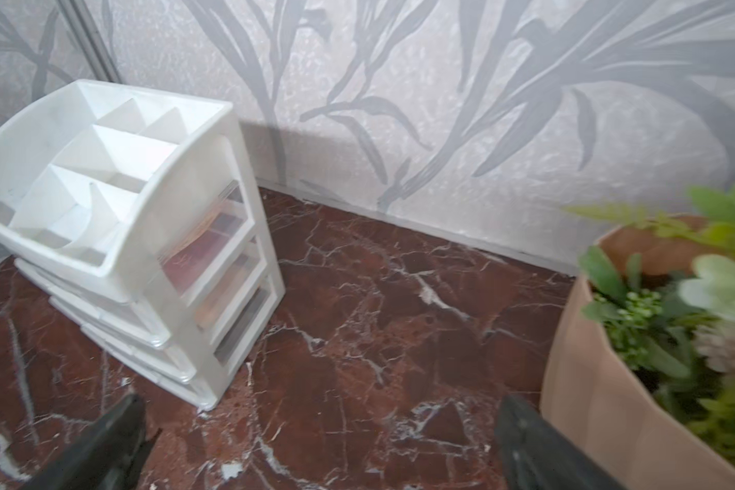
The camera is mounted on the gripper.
How far must the end effector move forward until its tips are level with the flower pot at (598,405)?
Around 9.1 centimetres
Estimate the camera's range to the white plastic organiser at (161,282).
Around 28.5 centimetres
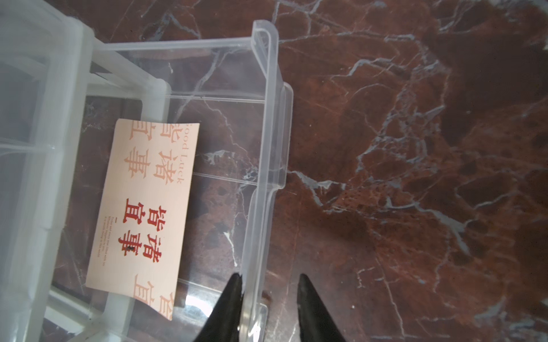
How far must the end effector move forward until its tips are level with the pale peach postcard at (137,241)?
Around 6.0 centimetres
